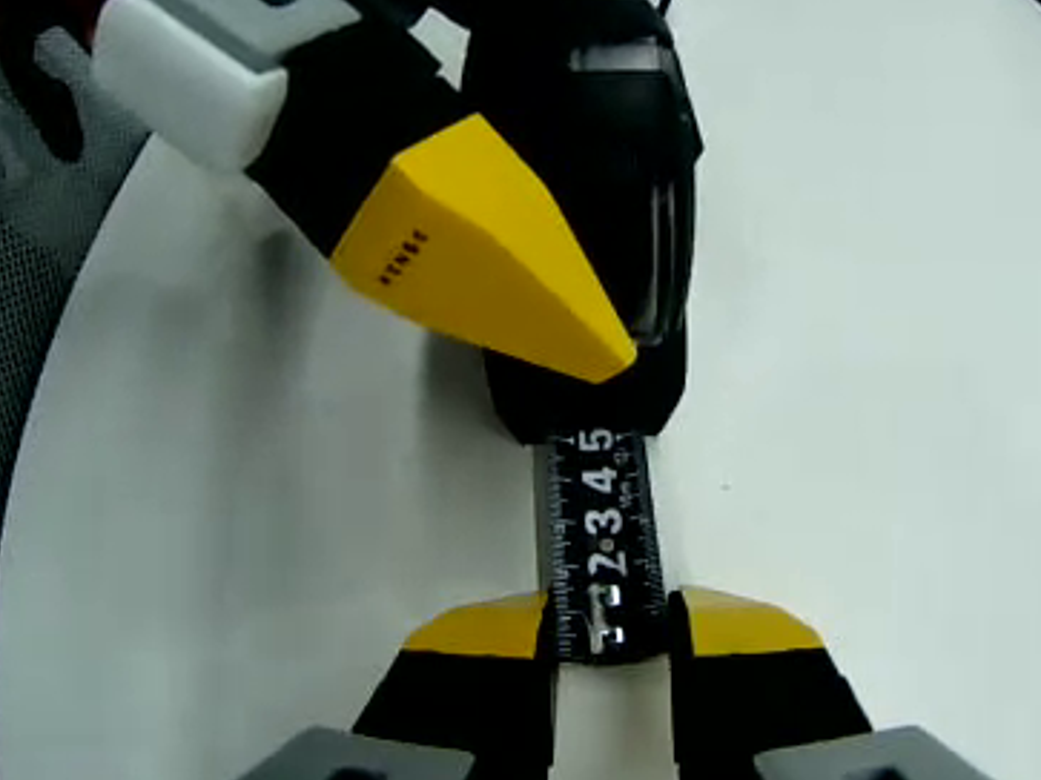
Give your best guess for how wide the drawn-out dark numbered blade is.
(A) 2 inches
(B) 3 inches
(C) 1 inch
C
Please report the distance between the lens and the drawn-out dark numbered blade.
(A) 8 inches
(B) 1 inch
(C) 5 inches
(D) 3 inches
C
